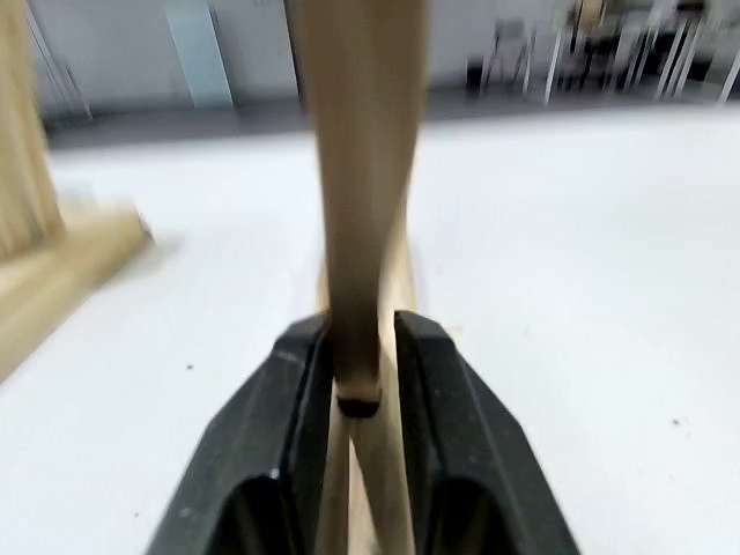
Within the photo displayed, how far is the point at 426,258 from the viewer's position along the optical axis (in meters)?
0.176

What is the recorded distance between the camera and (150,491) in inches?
3.78

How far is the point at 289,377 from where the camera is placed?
0.213 ft

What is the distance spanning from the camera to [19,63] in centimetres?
13.5

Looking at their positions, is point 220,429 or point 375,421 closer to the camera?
point 220,429

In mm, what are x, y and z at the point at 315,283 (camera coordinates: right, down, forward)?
(-25, -7, 165)

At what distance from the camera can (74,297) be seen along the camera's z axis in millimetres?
160

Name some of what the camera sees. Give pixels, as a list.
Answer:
- loose crossbar [353, 174]

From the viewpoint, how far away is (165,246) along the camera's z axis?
0.202 meters

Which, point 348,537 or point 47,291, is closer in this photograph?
point 348,537

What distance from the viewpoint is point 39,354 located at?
13.8 centimetres

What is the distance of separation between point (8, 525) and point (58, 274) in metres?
0.102

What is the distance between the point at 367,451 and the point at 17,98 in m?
0.192

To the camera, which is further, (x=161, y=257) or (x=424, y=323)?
(x=161, y=257)

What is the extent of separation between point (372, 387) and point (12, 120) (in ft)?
0.585

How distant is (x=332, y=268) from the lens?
72mm

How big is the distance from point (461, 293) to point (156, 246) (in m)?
0.172

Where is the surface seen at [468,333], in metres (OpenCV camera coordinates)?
(0.038, 0.014, 0.134)
